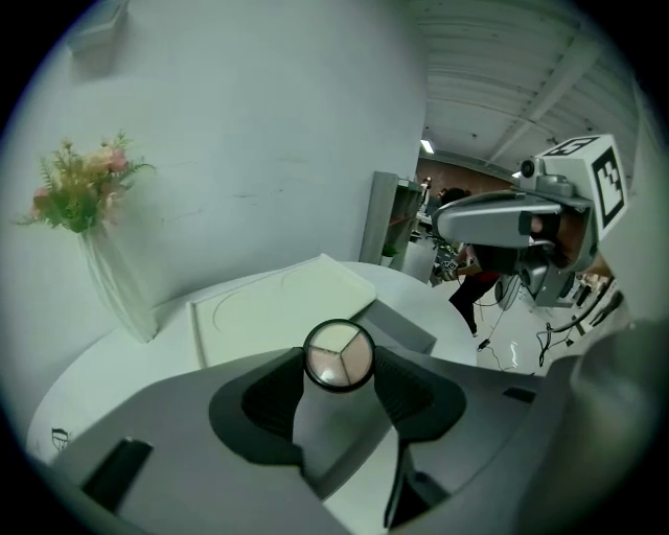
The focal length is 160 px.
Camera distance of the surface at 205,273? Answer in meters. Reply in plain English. Looks like 0.315 meters.
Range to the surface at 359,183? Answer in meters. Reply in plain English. It's about 0.681 meters away.
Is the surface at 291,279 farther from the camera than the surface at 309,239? no
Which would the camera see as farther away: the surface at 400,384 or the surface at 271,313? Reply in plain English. Farther: the surface at 271,313
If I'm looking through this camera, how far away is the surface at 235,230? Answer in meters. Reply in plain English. 0.343 meters.
